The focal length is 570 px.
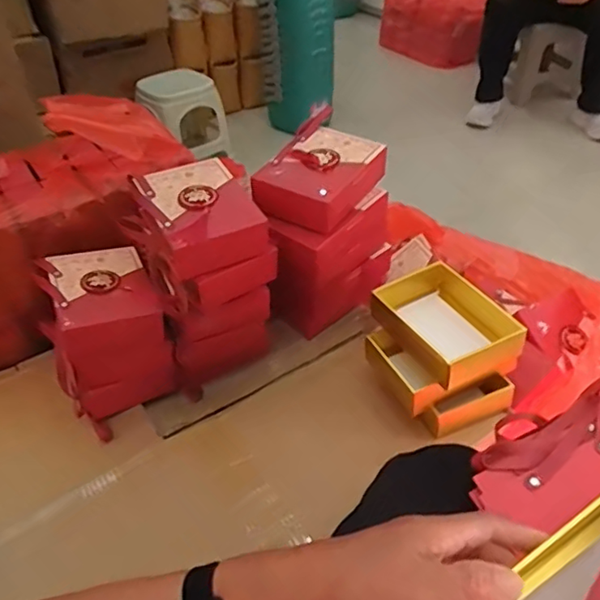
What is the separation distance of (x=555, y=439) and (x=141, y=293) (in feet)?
1.773

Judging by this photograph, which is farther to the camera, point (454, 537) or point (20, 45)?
point (20, 45)

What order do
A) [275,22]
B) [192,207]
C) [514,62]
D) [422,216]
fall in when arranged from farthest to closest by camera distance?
[514,62]
[275,22]
[422,216]
[192,207]

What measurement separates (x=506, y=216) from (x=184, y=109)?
1124 millimetres

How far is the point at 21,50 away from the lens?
1.618m

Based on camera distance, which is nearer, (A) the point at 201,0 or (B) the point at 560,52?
(A) the point at 201,0

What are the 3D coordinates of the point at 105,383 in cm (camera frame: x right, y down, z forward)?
(-27.1, 11.7, 79.7)

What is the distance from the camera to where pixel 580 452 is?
1.661 ft

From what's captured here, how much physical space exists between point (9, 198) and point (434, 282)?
2.174 ft

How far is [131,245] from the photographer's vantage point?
0.884 meters

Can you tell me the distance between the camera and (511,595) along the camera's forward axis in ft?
1.116

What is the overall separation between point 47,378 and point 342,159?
0.592m

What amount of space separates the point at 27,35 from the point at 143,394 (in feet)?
4.325

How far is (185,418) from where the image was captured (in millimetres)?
851

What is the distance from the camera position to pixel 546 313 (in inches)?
39.68

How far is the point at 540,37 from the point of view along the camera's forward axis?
2.189 metres

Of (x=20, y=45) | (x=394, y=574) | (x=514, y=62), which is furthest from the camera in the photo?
(x=514, y=62)

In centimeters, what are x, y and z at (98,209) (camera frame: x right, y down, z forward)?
(-31.1, -13.9, 88.3)

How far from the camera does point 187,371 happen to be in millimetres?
834

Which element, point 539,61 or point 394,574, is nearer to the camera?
point 394,574

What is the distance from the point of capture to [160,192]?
2.550 ft

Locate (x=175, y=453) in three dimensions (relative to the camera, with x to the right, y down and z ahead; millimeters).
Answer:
(-169, 208, 777)

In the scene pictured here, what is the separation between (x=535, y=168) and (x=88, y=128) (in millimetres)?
1645
